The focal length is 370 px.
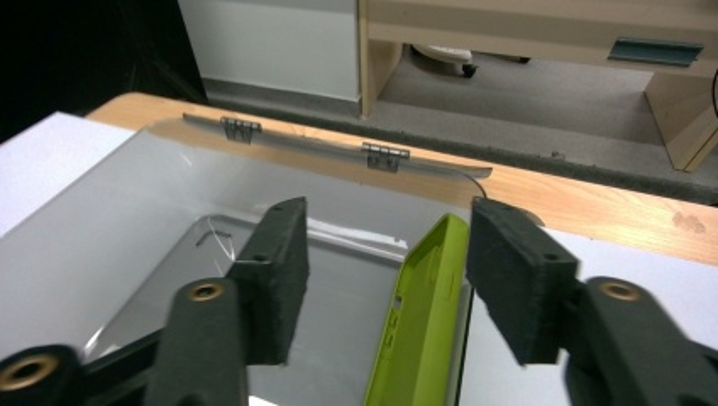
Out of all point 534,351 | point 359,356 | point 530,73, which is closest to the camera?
point 534,351

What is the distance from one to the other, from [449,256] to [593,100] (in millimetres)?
1777

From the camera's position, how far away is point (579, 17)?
3.464 ft

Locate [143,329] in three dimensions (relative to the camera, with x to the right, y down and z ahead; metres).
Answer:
(-0.149, 0.088, 0.253)

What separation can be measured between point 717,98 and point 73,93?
2008mm

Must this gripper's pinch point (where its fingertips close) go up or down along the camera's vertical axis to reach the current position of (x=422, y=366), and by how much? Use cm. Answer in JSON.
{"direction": "down", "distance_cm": 6.4}

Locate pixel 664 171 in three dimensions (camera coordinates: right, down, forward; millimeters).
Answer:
(1077, -108, 1283)

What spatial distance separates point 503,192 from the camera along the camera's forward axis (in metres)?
0.369

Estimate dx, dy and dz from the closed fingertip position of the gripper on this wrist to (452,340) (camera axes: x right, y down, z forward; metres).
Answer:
(0.033, 0.055, 0.049)

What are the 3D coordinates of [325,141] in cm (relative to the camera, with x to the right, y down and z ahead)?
(-2.1, -4.0, 24.1)

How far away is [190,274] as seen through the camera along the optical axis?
283 mm

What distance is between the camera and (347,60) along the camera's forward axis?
1.363 m

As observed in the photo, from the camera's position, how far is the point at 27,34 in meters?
1.069

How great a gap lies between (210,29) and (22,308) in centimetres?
150.1

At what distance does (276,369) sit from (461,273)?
0.133 metres

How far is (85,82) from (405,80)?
50.29 inches

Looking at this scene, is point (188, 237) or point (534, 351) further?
point (188, 237)

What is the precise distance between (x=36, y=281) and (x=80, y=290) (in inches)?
1.21

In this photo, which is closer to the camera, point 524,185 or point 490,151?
point 524,185

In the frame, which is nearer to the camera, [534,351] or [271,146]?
[534,351]

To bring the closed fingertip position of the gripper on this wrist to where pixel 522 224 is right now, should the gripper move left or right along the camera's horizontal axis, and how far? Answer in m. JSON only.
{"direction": "right", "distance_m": 0.030}

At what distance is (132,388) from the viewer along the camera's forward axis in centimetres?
5.8

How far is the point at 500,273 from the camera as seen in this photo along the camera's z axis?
0.273 feet

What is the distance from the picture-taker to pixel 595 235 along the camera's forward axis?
32.6 cm

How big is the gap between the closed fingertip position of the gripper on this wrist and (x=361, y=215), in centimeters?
20.9

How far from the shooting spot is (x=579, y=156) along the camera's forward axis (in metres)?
1.343

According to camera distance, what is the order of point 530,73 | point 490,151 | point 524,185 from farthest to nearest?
point 530,73, point 490,151, point 524,185
